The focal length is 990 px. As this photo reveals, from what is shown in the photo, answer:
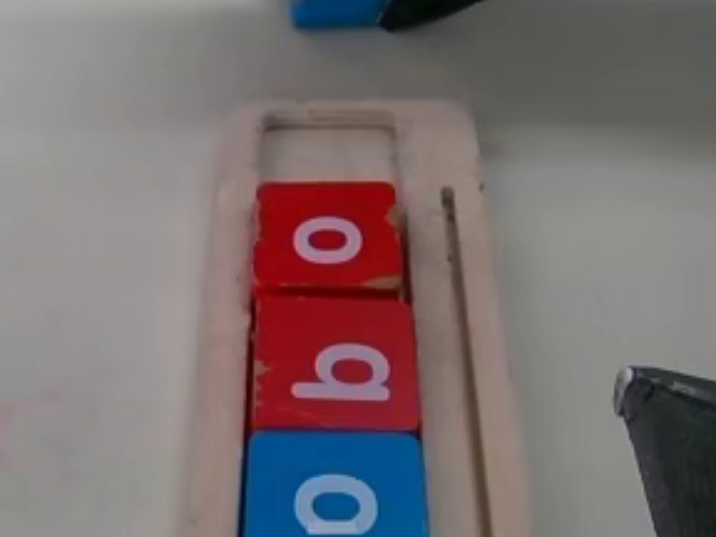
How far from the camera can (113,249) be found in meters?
0.21

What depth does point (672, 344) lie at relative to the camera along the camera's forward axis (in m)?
0.21

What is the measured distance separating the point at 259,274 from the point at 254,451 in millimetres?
44

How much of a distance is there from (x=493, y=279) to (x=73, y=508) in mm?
102

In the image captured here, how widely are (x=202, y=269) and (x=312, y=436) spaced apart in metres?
0.05

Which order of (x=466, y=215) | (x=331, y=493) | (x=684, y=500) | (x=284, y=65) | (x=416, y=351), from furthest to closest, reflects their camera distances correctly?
(x=284, y=65) > (x=466, y=215) > (x=416, y=351) > (x=331, y=493) > (x=684, y=500)

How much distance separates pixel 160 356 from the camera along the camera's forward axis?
0.645ft

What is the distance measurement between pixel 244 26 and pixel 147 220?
80 mm

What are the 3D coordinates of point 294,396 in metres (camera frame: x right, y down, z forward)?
(-0.012, 0.025, 0.188)

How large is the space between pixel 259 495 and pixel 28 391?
0.174 ft

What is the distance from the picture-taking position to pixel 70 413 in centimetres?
18.5

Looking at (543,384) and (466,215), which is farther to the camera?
(466,215)

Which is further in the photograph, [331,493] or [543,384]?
[543,384]

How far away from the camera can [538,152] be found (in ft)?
0.81

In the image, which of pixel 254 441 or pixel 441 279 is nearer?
pixel 254 441

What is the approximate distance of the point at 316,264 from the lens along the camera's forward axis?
0.695ft

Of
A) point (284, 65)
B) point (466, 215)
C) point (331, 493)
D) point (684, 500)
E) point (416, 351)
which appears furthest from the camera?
point (284, 65)

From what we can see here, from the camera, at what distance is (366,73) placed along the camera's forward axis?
26.5cm

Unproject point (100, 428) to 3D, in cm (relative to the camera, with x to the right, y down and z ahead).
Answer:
(-5.0, 3.1, 18.3)

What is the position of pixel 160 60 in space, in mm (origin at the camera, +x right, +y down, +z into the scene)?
(-53, -56, 261)

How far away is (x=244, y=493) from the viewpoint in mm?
175

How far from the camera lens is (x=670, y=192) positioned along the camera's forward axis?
24.3 cm

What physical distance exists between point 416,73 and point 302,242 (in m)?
0.07
